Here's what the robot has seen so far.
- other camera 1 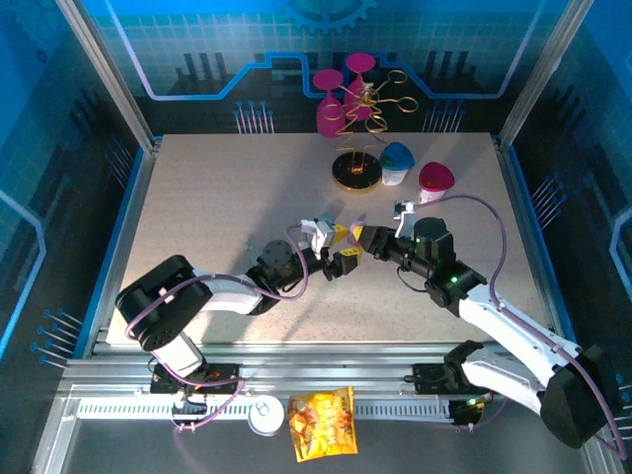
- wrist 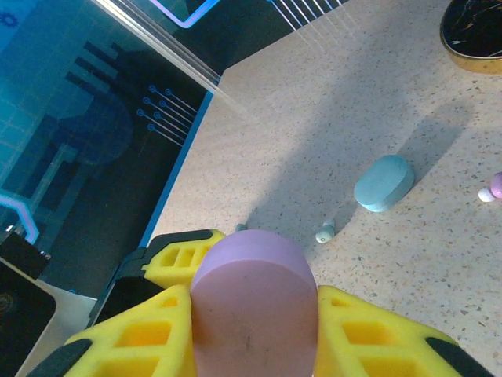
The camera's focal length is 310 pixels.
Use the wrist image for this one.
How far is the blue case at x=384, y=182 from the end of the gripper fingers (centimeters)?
Approx. 24.1 cm.
